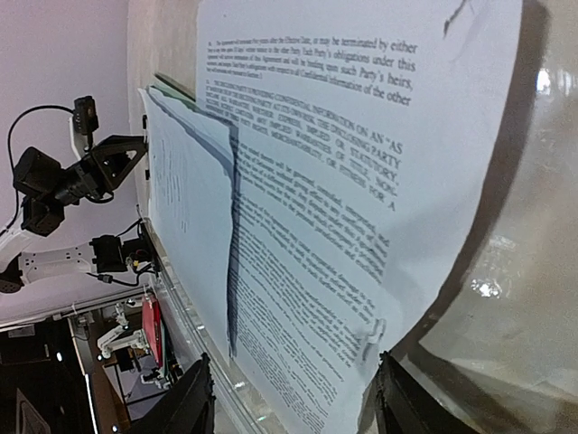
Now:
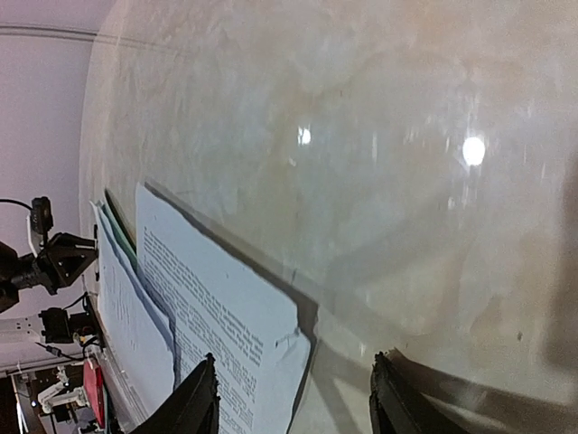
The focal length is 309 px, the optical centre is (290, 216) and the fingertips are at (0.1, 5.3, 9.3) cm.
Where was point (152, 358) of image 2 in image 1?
[204, 217]
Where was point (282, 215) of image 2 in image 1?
out of view
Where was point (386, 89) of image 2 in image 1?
out of view
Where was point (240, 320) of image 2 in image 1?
[366, 36]
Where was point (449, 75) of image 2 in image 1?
out of view
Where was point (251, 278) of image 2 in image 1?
out of view
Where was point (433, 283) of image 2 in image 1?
out of view
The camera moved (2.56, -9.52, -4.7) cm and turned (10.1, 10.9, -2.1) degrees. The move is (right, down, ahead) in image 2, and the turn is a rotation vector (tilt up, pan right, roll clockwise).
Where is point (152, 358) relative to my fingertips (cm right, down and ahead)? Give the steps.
In image 1: (204, 217)
Lens distortion: too large to triangulate
Depth by eye ≈ 26.0 cm
Right of the camera ≈ -13.6 cm
Down from the camera ≈ 14.0 cm
Offset = (right, down, depth) - fingertips = (-13.6, 14.0, 26.0) - (0.1, 5.3, 9.3) = (-13.7, 8.7, 16.7) cm
Between the fingers? no
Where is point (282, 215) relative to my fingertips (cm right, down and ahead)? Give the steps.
In image 1: out of view, so can't triangulate
Depth by eye ≈ 12.5 cm
Right of the camera = (x - centre x) · depth / focal length = (282 - 290) · 12.5 / 309 = -0.3 cm
Down from the camera = (y - centre y) · depth / focal length = (215 - 216) · 12.5 / 309 = 0.0 cm
Offset = (right, down, depth) - fingertips = (-0.3, 0.0, 12.5) - (0.1, 5.3, 9.3) = (-0.4, -5.3, 3.2) cm
Between the fingers? no
